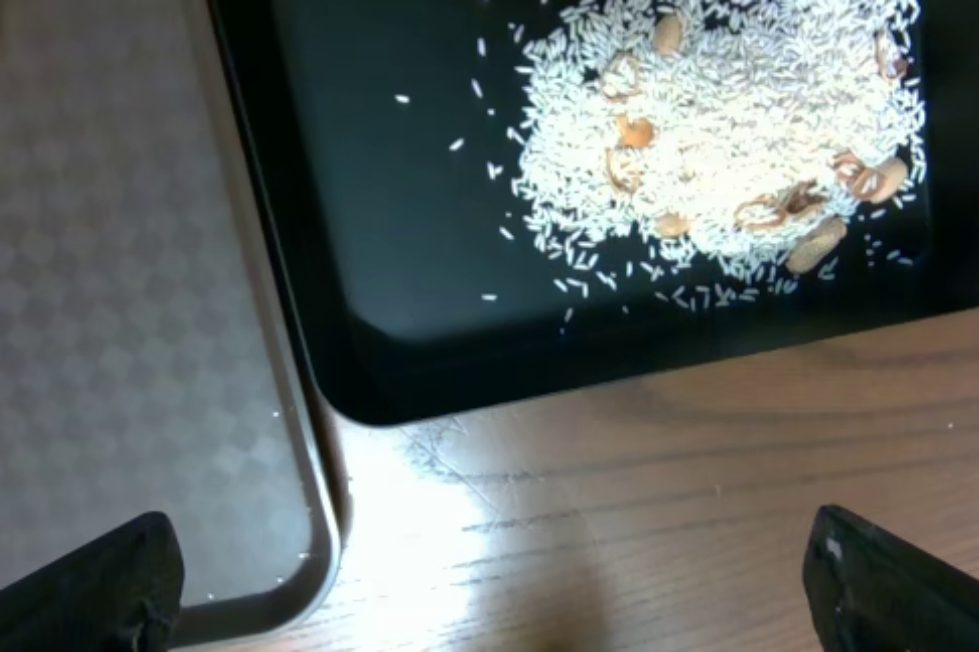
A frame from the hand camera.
- Work out how much the end effector should move sideways and vertically to point at the black tray at (x=385, y=208). Report lengths in cm. A rough figure will do. Say it as you would aloud.
- Left: four centimetres and up: zero centimetres.
- How far forward must the end effector still travel before its fingertips draw level with the black tray at (x=385, y=208) (cm)? A rough figure will do. Say it as you would aloud.
- Nineteen centimetres.
